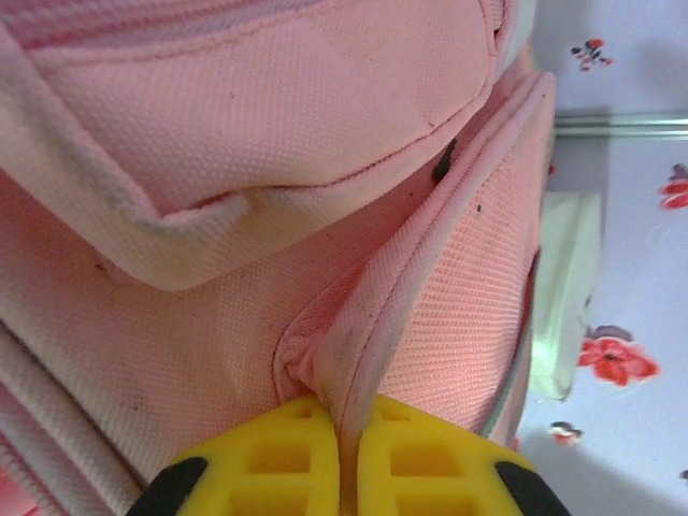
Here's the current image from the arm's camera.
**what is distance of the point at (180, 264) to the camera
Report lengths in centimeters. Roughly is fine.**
~6 cm.

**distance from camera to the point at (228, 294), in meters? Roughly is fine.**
~0.08 m.

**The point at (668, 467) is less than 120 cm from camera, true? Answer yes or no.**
Yes.

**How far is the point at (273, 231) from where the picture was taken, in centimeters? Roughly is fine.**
~7 cm.

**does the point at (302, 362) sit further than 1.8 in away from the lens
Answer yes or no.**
Yes.

